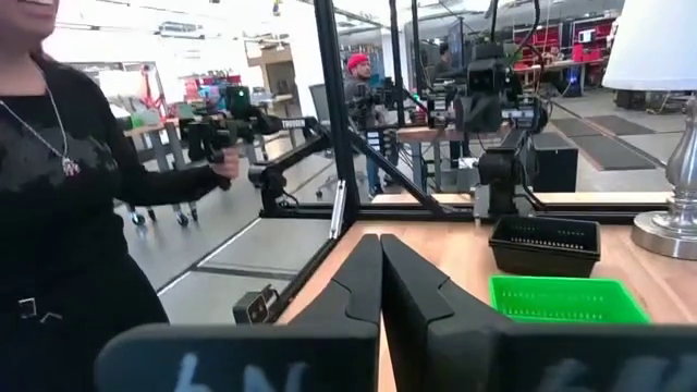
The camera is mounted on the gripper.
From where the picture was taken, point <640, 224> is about 63 centimeters away.
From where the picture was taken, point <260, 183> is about 101 centimeters away.
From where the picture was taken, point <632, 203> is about 76 centimeters away.
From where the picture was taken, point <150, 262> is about 293 centimeters away.
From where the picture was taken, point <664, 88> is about 49 centimeters away.
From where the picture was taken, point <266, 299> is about 56 centimeters away.
